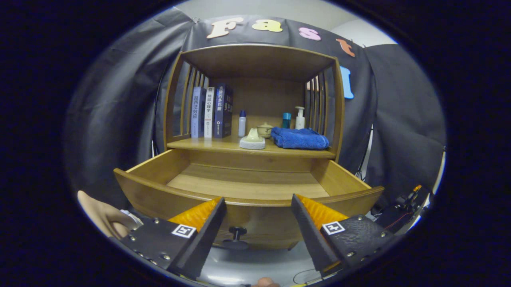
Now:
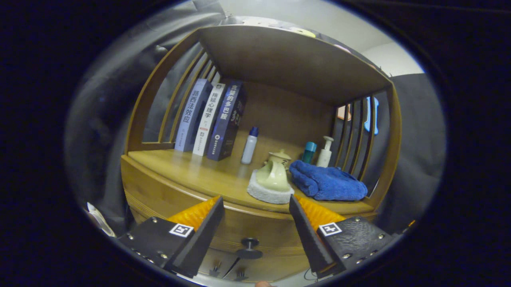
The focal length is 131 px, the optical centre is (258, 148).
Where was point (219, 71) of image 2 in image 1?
[206, 75]
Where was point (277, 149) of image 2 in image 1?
[262, 122]
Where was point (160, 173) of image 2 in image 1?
[192, 147]
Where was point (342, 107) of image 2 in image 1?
[308, 82]
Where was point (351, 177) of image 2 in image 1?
[316, 133]
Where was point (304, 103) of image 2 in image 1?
[276, 84]
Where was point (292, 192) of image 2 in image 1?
[264, 142]
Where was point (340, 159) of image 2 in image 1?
[312, 121]
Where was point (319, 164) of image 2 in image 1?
[296, 127]
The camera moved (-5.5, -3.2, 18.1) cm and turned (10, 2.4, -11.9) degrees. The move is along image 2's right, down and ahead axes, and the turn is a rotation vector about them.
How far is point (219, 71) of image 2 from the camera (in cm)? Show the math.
Match in image 1: (206, 75)
Lens distortion: too large to triangulate
Depth by eye ≈ 43.3 cm
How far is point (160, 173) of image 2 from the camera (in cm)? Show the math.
Match in image 1: (192, 147)
Lens distortion: too large to triangulate
Depth by eye ≈ 15.9 cm
